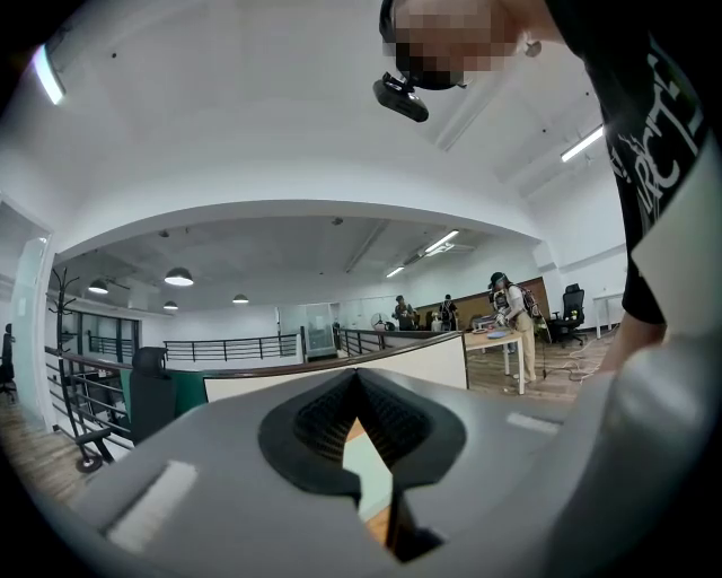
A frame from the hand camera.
**What's the distance from my viewpoint to the surface at column 260, row 403?**
6.1cm.

**Tell me how far into the scene the surface at column 278, row 403 sits, measured from the camera.**
6.3cm.

**From where the camera stands, is the surface at column 353, row 376 or the surface at column 308, row 390 closer?**
The surface at column 308, row 390.

